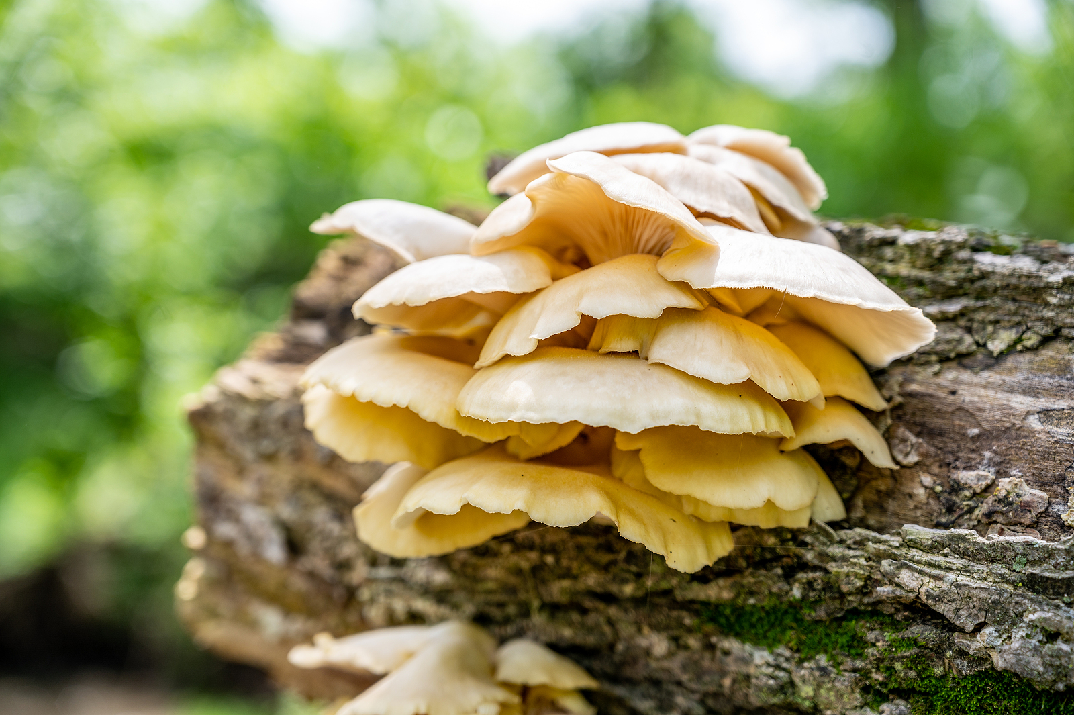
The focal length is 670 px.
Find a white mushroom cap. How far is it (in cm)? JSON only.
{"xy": [567, 503], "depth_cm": 19.5}
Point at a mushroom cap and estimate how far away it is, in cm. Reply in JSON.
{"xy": [615, 393], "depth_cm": 18.3}
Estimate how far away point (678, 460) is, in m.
0.207
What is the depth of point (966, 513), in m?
0.228
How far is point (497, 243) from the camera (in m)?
0.225
